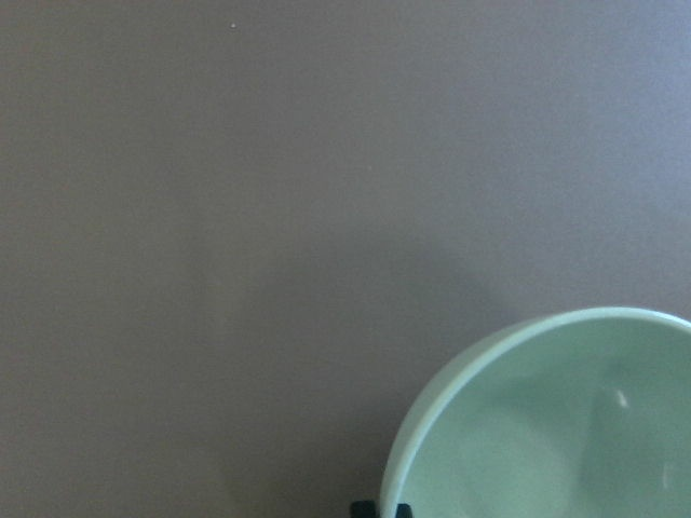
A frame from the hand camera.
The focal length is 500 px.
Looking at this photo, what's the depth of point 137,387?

0.197 m

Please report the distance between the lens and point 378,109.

0.222 m

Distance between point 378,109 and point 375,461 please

0.153 m

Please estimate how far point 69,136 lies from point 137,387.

0.102 m

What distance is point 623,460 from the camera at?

0.196 m

